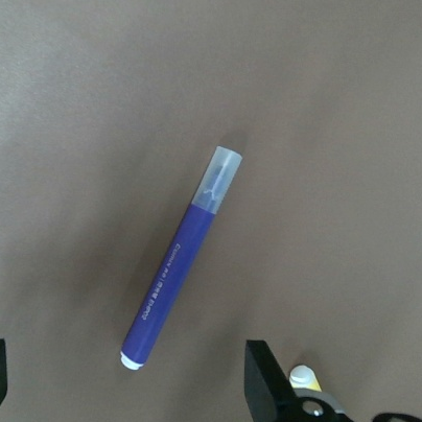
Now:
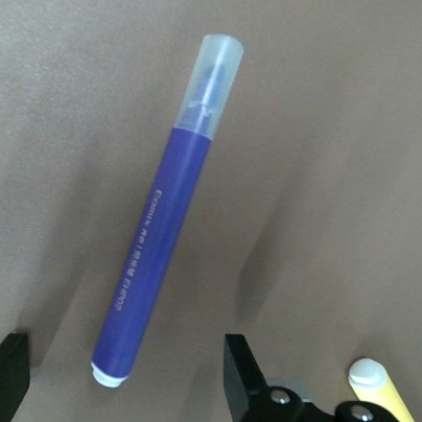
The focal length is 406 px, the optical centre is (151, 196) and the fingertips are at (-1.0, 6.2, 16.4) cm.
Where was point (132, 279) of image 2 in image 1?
[155, 300]
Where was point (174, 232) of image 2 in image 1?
[186, 272]
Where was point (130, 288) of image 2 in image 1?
[153, 306]
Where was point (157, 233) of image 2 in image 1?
[175, 272]
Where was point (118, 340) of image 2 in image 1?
[141, 339]
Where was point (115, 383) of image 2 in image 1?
[136, 367]
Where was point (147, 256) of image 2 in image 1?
[167, 286]
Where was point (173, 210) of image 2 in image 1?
[187, 258]
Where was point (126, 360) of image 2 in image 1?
[145, 353]
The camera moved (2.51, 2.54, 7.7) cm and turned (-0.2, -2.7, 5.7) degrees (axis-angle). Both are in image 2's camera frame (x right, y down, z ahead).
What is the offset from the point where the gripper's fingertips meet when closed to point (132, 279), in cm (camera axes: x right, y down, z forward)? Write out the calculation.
In image 1: (155, 300)
Lens distortion: small
Corrected for the turn = (155, 300) rotated by (0.2, 2.7, -5.7) degrees = (184, 297)
Shift in x = 184 - 132 = 52 px
Pixels from centre = 184 - 151 = 33 px
Depth = (focal length * move right - pixels from centre * move ahead) / shift = (406 * 2.51 - 33 * 7.7) / 52 = (1019.06 - 254.1) / 52 = 764.96 / 52 = 14.7 cm
Right of the camera = (x - centre x) * depth / focal length = (132 - 151) * 14.7 / 406 = -0.7 cm
Down from the camera = (y - centre y) * depth / focal length = (279 - 196) * 14.7 / 406 = 3.0 cm
From the fingertips = (right, down, depth) - fingertips = (-0.7, 3.0, 14.7) - (-1.0, 6.2, 16.4) = (0.3, -3.2, -1.7) cm
Between the fingers? no
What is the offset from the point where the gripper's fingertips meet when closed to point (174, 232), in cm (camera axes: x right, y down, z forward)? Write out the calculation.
In image 1: (186, 272)
Lens distortion: small
Corrected for the turn = (186, 272) rotated by (0.2, 2.7, -5.7) degrees = (213, 266)
Shift in x = 213 - 174 = 39 px
Pixels from centre = 213 - 151 = 62 px
Depth = (focal length * move right - pixels from centre * move ahead) / shift = (406 * 2.51 - 62 * 7.7) / 39 = (1019.06 - 477.4) / 39 = 541.66 / 39 = 13.9 cm
Right of the camera = (x - centre x) * depth / focal length = (174 - 151) * 13.9 / 406 = 0.8 cm
Down from the camera = (y - centre y) * depth / focal length = (232 - 196) * 13.9 / 406 = 1.2 cm
From the fingertips = (right, down, depth) - fingertips = (0.8, 1.2, 13.9) - (-1.0, 6.2, 16.4) = (1.8, -5.0, -2.5) cm
Between the fingers? no
